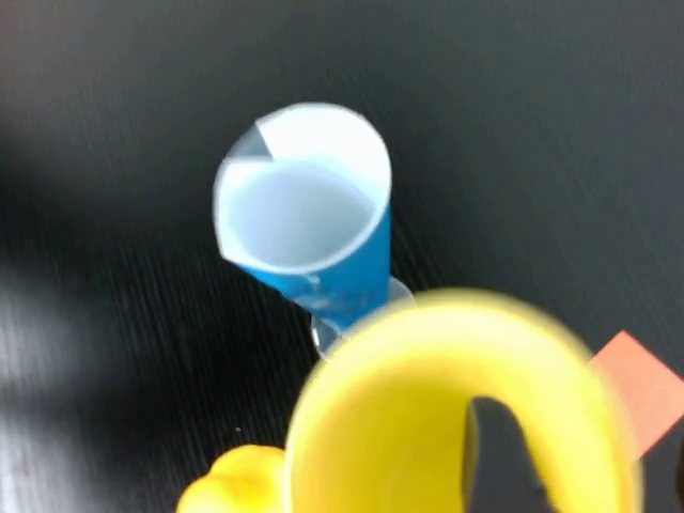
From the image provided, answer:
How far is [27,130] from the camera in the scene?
40.4 cm

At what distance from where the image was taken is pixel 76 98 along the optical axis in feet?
1.338

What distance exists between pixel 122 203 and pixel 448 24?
0.706ft

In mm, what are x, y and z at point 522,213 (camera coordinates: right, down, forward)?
(94, -25, 324)

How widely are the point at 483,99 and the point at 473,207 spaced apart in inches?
2.62

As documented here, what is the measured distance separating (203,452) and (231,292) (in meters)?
0.080

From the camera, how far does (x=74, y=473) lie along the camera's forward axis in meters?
0.311

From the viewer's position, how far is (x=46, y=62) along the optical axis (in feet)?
1.396

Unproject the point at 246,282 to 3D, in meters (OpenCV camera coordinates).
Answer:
(-0.045, 0.010, 0.335)

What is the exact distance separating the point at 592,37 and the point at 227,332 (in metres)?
0.255

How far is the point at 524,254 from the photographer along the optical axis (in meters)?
0.316

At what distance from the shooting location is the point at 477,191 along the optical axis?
0.334m

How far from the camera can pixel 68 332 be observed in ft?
1.121

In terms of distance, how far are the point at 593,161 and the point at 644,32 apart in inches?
3.44

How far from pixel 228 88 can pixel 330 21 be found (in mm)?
75

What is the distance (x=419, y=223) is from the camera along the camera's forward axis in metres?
0.332

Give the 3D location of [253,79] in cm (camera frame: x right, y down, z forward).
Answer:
(-4.8, -11.1, 38.9)

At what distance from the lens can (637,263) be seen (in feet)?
0.999
